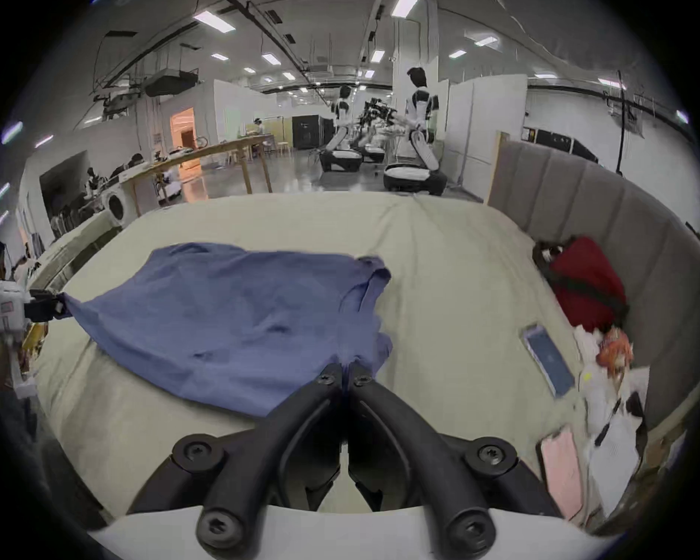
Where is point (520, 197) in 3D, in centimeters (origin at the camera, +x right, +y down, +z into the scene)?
(64.5, -30.7, 58.5)

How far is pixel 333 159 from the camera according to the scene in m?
3.098

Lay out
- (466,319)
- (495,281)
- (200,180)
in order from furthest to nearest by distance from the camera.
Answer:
(200,180) → (495,281) → (466,319)

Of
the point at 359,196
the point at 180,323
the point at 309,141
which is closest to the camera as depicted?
the point at 180,323

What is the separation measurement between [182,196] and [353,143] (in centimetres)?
367.8

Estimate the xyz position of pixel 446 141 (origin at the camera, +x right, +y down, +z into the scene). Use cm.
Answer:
(163.6, -234.3, 282.3)

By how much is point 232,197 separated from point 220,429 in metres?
0.989

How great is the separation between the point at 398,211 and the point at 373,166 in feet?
12.025

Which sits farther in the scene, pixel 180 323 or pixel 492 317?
pixel 492 317

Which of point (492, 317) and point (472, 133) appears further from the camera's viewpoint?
point (472, 133)

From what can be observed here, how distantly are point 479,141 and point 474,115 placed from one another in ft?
1.384

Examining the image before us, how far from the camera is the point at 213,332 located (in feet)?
0.789

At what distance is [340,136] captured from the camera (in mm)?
2968

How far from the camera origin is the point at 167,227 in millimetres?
637

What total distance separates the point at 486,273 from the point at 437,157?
3.753 meters

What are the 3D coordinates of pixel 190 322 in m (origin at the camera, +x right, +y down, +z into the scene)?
(-0.223, 0.060, 0.237)

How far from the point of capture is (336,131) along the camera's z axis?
297.1cm

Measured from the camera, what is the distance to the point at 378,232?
544 mm

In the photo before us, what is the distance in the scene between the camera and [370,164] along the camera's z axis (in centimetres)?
391.8

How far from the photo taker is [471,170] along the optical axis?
2.364m

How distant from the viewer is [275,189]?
8.943ft

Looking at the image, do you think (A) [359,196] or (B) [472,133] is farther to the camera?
(B) [472,133]

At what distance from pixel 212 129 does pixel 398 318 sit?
24.293 feet
